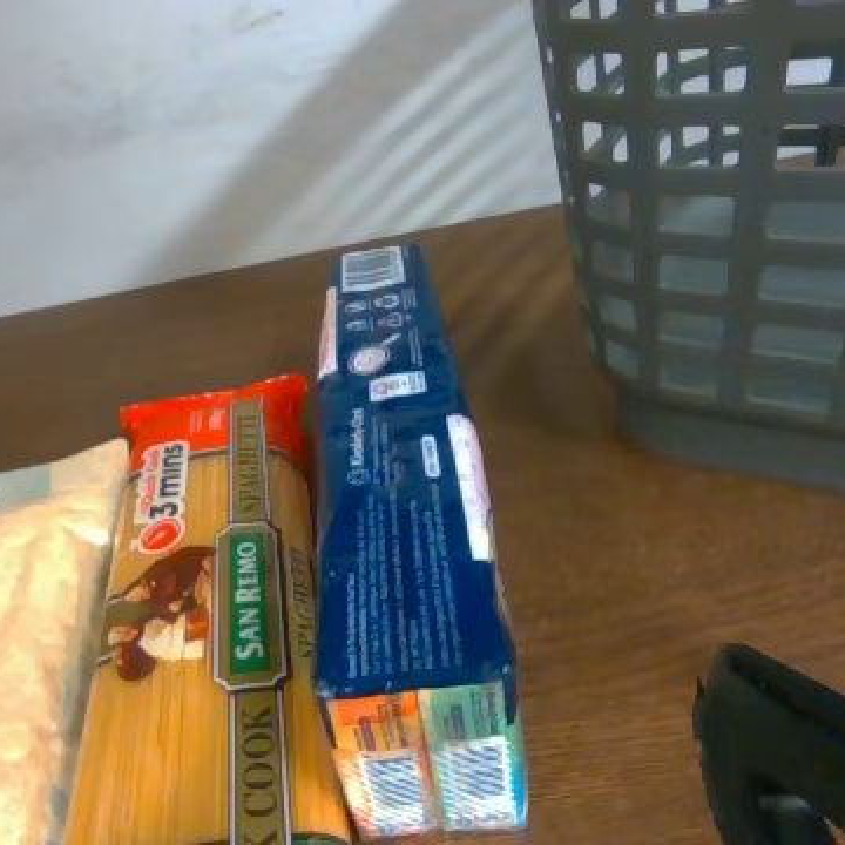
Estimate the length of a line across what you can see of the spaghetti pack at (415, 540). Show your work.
Actual span ≈ 5.0 cm
Edge pixels: (320, 550), (490, 533)
Apparent span = √((490 − 320)² + (550 − 533)²) = 171 px
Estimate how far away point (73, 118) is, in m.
0.549
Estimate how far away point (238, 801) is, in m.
0.218
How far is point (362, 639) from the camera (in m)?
0.198
